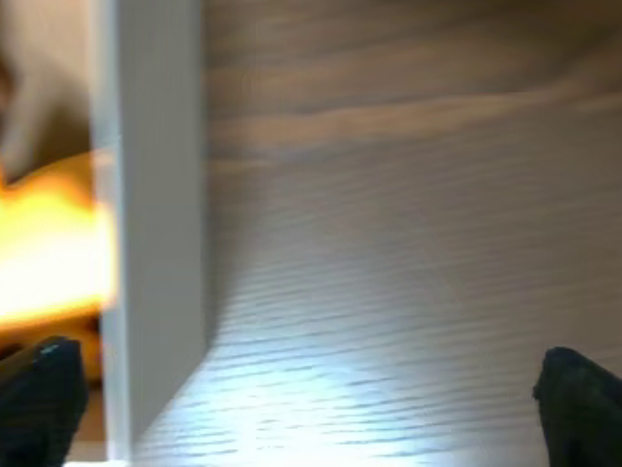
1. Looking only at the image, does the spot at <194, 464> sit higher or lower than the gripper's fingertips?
Lower.
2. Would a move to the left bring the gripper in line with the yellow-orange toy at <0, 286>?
Yes.
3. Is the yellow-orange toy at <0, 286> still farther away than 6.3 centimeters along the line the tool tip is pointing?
Yes.
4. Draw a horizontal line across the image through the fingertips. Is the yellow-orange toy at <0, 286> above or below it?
Above.
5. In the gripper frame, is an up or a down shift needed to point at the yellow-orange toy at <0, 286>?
Down.
